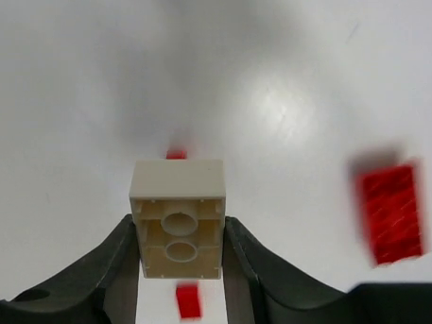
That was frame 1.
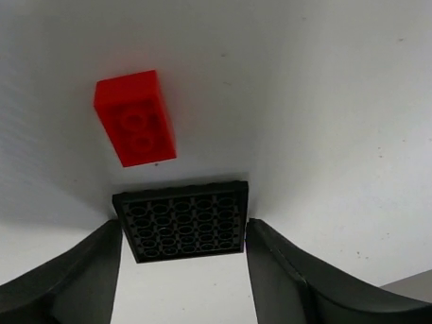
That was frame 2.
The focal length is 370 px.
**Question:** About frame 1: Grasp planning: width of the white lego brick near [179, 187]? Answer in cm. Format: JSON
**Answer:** {"value_cm": 3.1}

